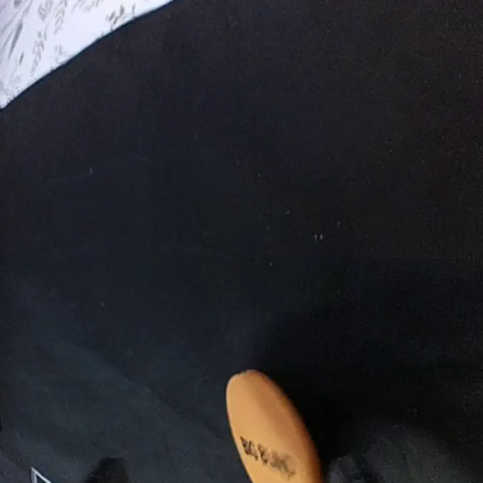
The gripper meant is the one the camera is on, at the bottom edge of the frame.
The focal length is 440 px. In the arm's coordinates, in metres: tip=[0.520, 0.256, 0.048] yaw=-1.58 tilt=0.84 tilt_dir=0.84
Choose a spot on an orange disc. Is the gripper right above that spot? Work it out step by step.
Orange disc: at (275, 451)
Going straight down, the gripper lands at: (272, 453)
Error right in the image ≈ 0.000 m
Error up in the image ≈ 0.000 m
Image right, in the arm's axes = (cos(yaw), sin(yaw)) = (cos(-1.58), sin(-1.58)) = (-0.009, -1.000)
Image up, in the arm's axes = (-sin(yaw), cos(yaw)) = (1.000, -0.009)
Move = error right × image right + error up × image up = 0.000 × (-0.009, -1.000) + 0.000 × (1.000, -0.009) = (0.000, 0.000) m
Goal = tip + move = (0.520, 0.256) + (0.000, 0.000) = (0.520, 0.256) m
Distance to move = √(0.000² + 0.000²) = 0.000 m
Lined up (within 0.02 m)? 0.000 < 0.02, so yes
